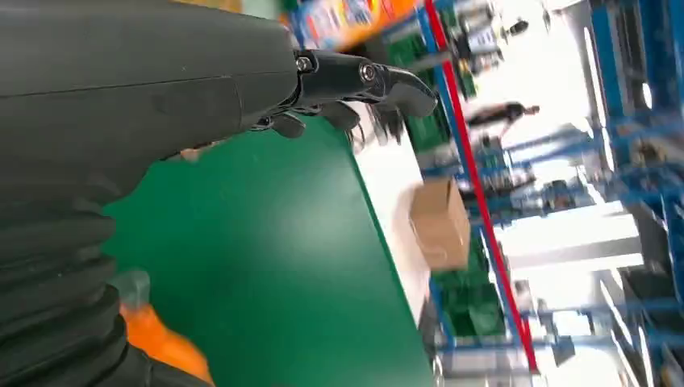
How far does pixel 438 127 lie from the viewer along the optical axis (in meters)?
2.370

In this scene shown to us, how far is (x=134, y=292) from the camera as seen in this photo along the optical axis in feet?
0.804
